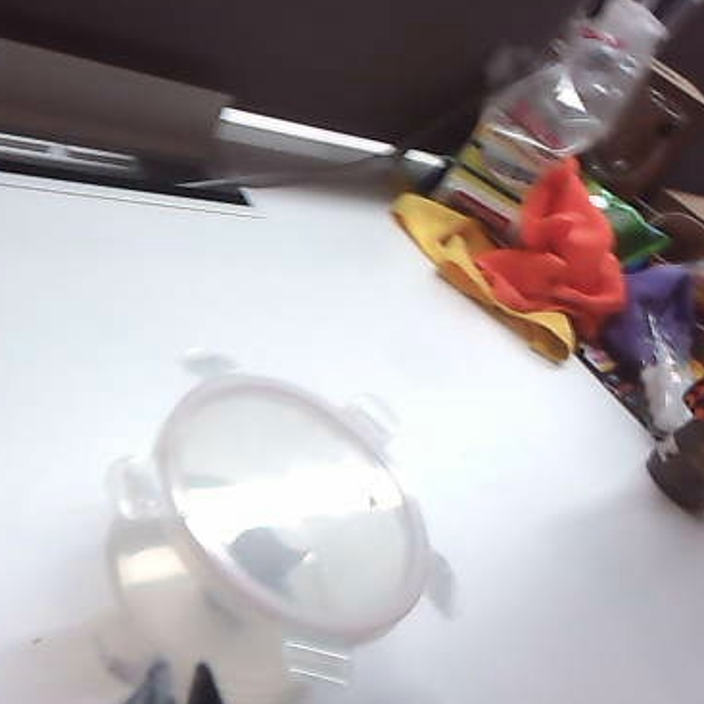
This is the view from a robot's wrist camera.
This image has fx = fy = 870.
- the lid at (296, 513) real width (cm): 15.5
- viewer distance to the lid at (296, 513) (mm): 464
